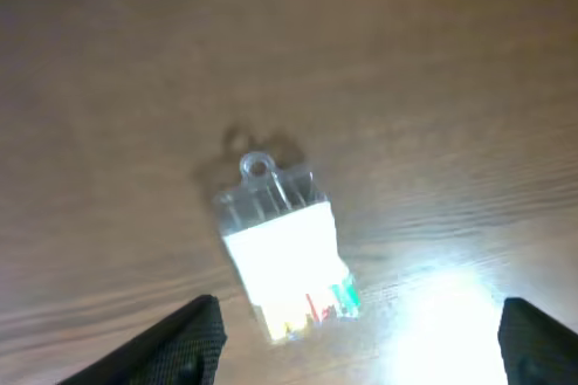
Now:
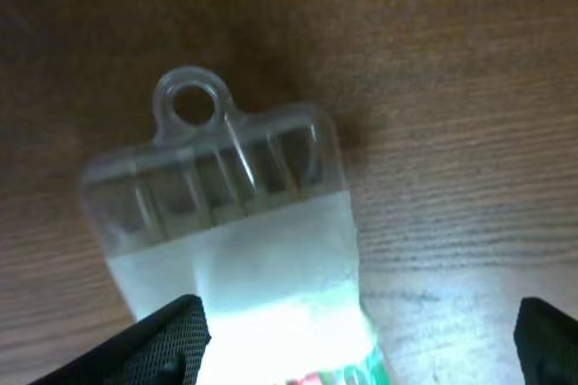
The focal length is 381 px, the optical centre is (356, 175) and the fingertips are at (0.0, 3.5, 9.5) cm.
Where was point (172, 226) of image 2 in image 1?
[247, 222]
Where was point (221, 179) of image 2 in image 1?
[269, 200]
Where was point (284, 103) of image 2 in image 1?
[297, 164]
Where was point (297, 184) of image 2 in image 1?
[305, 200]
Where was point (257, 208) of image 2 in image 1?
[286, 212]
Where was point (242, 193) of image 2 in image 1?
[279, 206]
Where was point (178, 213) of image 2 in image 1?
[250, 216]
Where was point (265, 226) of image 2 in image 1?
[289, 220]
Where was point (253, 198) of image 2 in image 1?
[288, 209]
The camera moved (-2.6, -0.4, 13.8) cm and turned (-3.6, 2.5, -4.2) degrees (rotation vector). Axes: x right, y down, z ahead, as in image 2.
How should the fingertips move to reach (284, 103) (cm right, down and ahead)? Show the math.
In image 1: (297, 164)
Lens distortion: small
Without the rotation = (297, 164) rotated by (3.6, -2.5, 4.2) degrees = (281, 135)
Parallax in y = 135 - 103 = 32 px
Pixels from centre = 135 - 175 = -40 px
Depth = (focal length × move down - pixels from centre × move ahead) / parallax = (381 × (-0.4) - (-40) × 13.8) / 32 = (-152.4 - (-552)) / 32 = 399.6 / 32 = 12.5 cm
Right of the camera = (x - centre x) × depth / focal length = (284 - 356) × 12.5 / 381 = -2.4 cm
Down from the camera = (y - centre y) × depth / focal length = (103 - 175) × 12.5 / 381 = -2.4 cm
From the fingertips = (right, down, depth) - fingertips = (-2.4, -2.4, 12.5) - (0.0, 3.5, 9.5) = (-2.4, -5.9, 3.0) cm
Between the fingers? no
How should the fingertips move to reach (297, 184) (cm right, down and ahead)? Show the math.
In image 1: (305, 200)
Lens distortion: small, but the parallax is too slight for a reliable depth
Estimated depth ≈ 12.7 cm
Right of the camera = (x - centre x) × depth / focal length = (297 - 356) × 12.7 / 381 = -2.0 cm
Down from the camera = (y - centre y) × depth / focal length = (184 - 175) × 12.7 / 381 = 0.3 cm
From the fingertips = (right, down, depth) - fingertips = (-2.0, 0.3, 12.7) - (0.0, 3.5, 9.5) = (-2.0, -3.2, 3.2) cm
Between the fingers? no
